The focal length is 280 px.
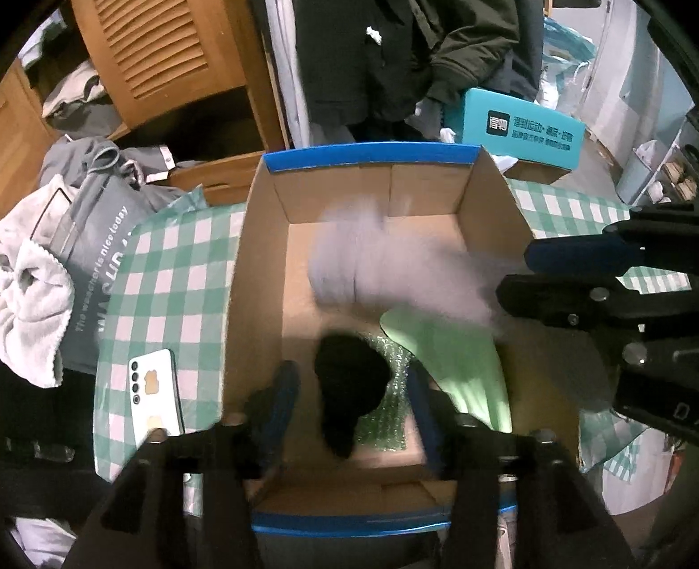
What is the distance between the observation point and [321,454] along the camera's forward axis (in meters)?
0.215

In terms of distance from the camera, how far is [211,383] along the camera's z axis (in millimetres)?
259

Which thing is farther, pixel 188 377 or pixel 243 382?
pixel 188 377

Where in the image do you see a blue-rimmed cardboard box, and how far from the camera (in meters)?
[369,156], 0.247 meters

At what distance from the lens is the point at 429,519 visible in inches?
4.15

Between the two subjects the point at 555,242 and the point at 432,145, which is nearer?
the point at 555,242

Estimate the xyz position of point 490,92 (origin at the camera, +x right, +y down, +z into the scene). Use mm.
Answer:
(263, -363, 369)

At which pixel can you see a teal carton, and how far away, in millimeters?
[525,128], 410 millimeters

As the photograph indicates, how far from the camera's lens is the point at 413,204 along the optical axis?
12.22 inches

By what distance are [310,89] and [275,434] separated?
1.847ft

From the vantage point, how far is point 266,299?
23.9 cm

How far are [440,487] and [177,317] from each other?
342 mm

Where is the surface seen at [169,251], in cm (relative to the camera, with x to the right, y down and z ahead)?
(-26.2, -5.1, 33.6)

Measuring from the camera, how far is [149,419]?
0.226m

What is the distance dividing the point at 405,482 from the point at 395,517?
0.312 ft

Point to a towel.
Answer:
(34, 307)

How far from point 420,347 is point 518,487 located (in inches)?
7.09

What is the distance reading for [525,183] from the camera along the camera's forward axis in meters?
0.337

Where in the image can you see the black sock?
(351, 379)

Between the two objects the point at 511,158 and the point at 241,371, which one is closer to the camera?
the point at 241,371

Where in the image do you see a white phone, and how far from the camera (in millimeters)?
(157, 392), 243 millimeters

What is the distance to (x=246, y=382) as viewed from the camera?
176mm
